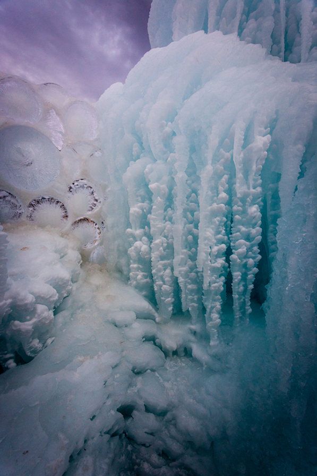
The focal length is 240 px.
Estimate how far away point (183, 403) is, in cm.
137.7
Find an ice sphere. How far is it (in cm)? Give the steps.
Pixel: (47, 211)
Opposite edges: (27, 206), (67, 216)
Apparent size = √((67 - 27)² + (216 - 206)²) = 41 px
Actual size ≈ 29.5 cm
Distance = focal length × actual size / apparent size = 240 × 29.5 / 41 = 172.7 cm
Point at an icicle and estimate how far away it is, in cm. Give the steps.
Pixel: (213, 231)
Opposite edges: (212, 343), (215, 126)
Apparent size = √((215 - 212)² + (343 - 126)²) = 217 px
Actual size ≈ 122.4 cm
Distance = focal length × actual size / apparent size = 240 × 122.4 / 217 = 135.4 cm
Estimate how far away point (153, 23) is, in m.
1.757
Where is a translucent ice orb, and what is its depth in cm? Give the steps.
Pixel: (81, 121)
Opposite edges: (75, 101), (87, 140)
Apparent size = √((87 - 75)² + (140 - 101)²) = 41 px
Actual size ≈ 29.3 cm
Distance = focal length × actual size / apparent size = 240 × 29.3 / 41 = 171.5 cm
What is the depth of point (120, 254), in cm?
186.4
